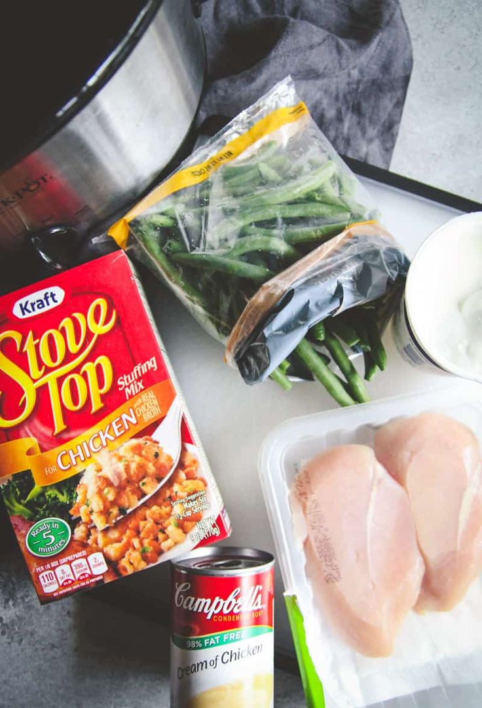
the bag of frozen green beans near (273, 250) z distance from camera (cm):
52.8
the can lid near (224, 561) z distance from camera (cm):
51.9
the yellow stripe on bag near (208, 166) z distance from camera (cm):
55.8
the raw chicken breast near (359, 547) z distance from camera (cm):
52.6
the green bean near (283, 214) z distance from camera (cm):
53.3
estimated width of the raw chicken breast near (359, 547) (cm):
7.7
